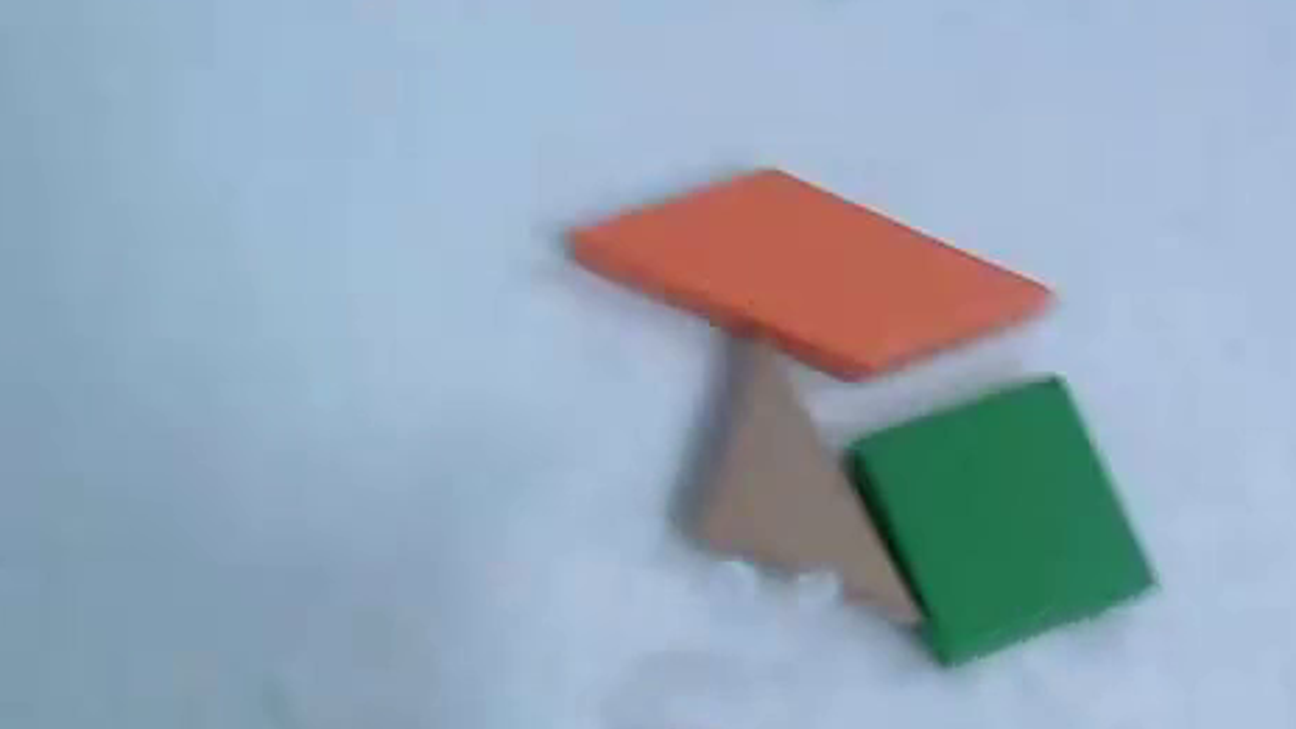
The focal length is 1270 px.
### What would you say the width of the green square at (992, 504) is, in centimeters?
3.5 cm

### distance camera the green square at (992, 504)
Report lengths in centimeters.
18.8 cm

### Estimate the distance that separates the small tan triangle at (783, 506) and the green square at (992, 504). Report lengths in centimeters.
3.1 cm

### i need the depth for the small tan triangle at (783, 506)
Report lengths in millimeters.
187 mm

